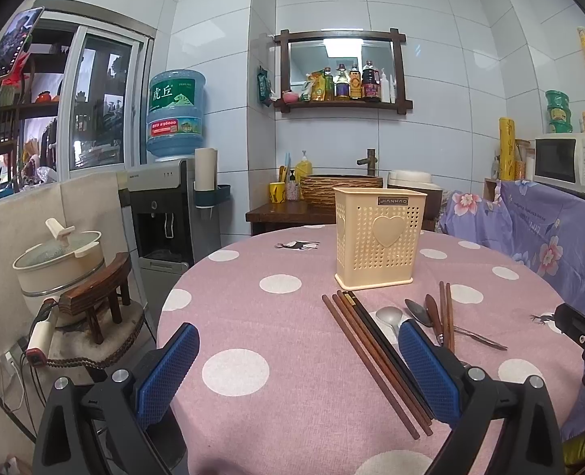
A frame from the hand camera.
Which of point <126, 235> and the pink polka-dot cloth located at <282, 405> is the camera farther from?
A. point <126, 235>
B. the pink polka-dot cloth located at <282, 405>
A
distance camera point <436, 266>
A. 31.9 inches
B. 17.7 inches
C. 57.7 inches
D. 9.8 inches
B
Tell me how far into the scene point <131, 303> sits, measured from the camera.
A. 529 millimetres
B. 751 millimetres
A
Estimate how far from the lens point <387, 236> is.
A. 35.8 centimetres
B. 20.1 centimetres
A
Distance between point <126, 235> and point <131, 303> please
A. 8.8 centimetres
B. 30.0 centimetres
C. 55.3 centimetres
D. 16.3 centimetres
C
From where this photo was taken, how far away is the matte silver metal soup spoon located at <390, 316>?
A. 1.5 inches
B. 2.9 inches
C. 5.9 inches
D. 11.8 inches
D
